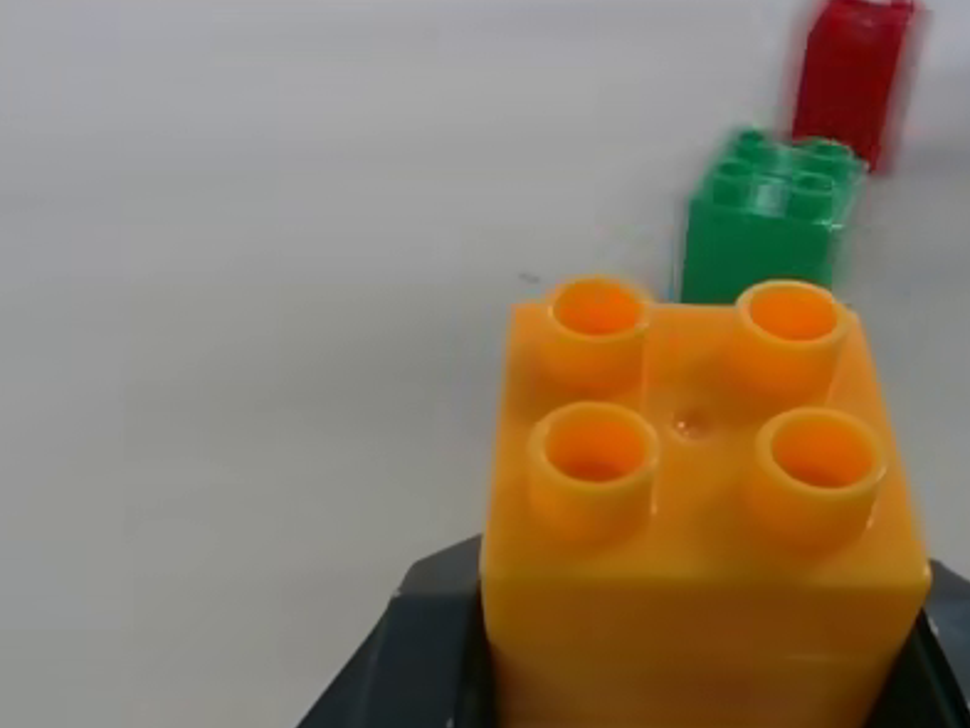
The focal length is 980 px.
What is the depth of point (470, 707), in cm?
7.0
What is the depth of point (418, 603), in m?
0.077
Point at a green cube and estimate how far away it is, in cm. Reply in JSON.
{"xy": [768, 210], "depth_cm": 22.0}
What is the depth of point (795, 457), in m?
0.075
